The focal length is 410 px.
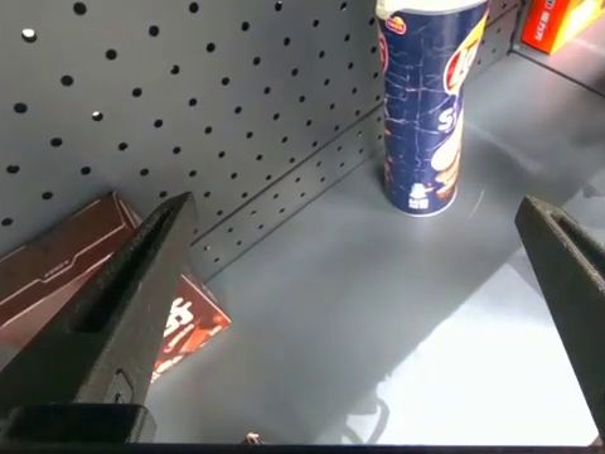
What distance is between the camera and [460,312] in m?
0.331

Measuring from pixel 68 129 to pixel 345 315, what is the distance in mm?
236

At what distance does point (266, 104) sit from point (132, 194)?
4.36 inches

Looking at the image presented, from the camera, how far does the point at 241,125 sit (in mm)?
299

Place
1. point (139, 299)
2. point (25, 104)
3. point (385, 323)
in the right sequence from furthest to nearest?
1. point (385, 323)
2. point (25, 104)
3. point (139, 299)

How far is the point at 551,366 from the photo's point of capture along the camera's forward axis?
0.298 metres

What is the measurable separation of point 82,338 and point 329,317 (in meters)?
0.285

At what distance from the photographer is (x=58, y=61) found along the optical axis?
0.678 ft

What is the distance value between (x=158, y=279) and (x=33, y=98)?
16.6 centimetres

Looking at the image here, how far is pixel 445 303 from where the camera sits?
13.25 inches

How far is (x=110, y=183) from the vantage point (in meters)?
0.267

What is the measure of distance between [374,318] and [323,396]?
0.242 ft

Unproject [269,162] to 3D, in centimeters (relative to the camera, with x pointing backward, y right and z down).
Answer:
(-33.9, -2.6, -5.3)

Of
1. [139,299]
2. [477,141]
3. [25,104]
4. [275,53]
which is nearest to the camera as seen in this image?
[139,299]

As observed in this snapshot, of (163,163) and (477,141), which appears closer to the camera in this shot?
(163,163)

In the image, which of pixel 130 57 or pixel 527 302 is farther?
pixel 527 302

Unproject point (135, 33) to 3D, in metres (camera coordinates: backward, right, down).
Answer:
(-0.219, -0.085, -0.100)

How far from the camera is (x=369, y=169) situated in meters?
0.414

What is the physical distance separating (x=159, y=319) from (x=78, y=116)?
174 mm

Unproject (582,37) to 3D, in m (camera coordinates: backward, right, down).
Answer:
(-0.431, 0.300, -0.203)

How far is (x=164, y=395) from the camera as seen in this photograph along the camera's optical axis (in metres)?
0.340

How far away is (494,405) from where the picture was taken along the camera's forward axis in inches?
11.51

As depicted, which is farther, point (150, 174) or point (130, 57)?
point (150, 174)
